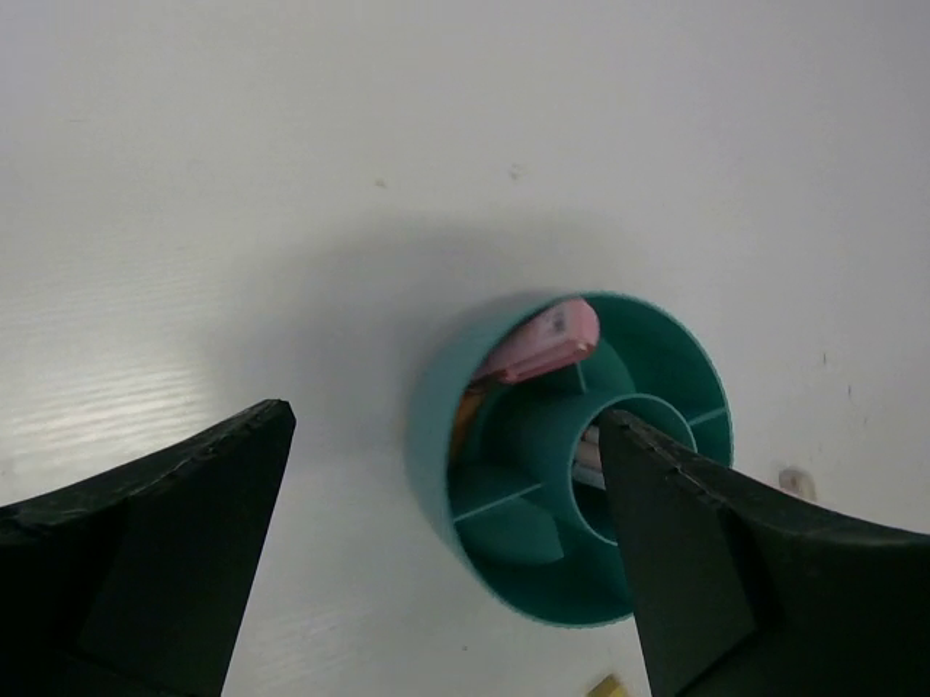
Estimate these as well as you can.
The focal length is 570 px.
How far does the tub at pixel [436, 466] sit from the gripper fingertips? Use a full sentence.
From the fingertips, the distance to the tub at pixel [436, 466] comes to 8.3 centimetres.

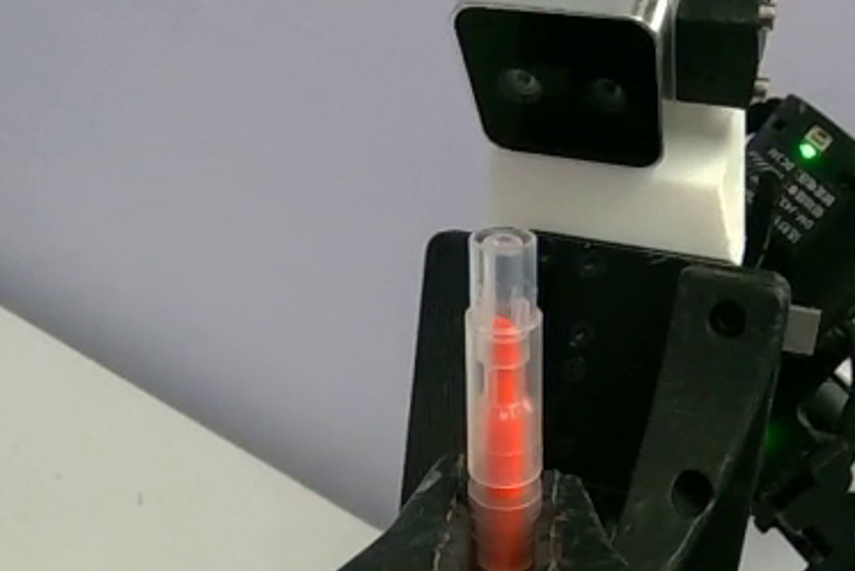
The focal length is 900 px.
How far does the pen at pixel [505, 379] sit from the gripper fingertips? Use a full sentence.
From the fingertips, the distance to the pen at pixel [505, 379] comes to 4.0 centimetres.

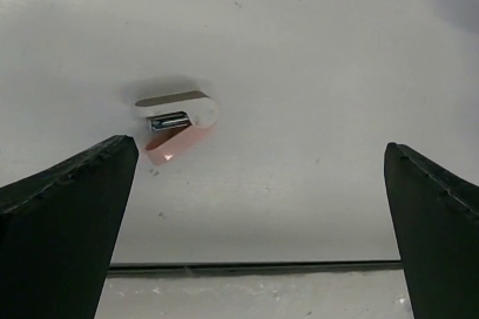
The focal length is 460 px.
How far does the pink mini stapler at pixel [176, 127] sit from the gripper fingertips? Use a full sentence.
From the fingertips, the distance to the pink mini stapler at pixel [176, 127] comes to 23.6 centimetres.

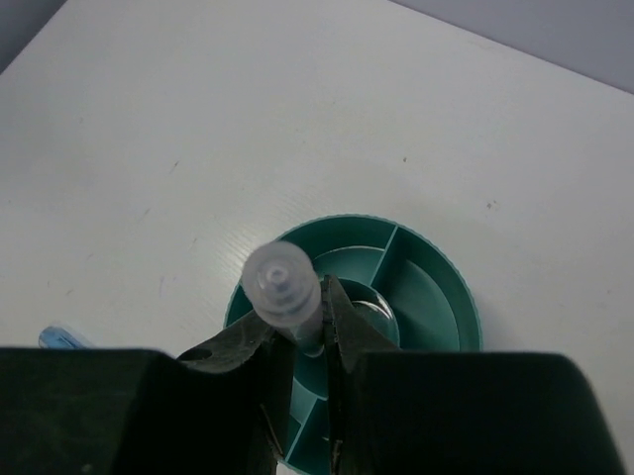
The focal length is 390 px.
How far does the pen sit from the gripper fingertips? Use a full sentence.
From the fingertips, the distance to the pen comes to 7.2 centimetres.

